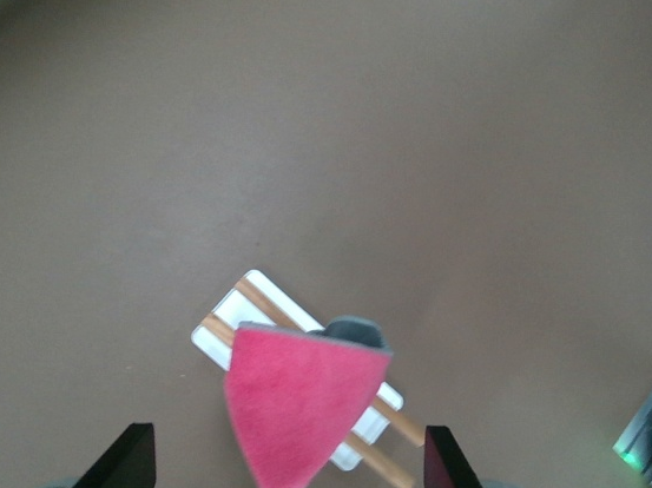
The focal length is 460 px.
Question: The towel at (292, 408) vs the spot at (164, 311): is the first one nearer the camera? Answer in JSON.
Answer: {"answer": true}

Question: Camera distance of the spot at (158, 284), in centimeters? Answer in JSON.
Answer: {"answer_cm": 49.3}

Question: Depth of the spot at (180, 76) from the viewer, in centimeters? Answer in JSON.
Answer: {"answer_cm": 52.3}

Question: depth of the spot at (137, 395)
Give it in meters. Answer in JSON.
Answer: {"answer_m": 0.476}

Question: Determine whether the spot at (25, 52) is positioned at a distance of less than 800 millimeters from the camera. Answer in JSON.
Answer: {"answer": true}

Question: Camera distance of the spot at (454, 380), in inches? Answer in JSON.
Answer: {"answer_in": 21.8}

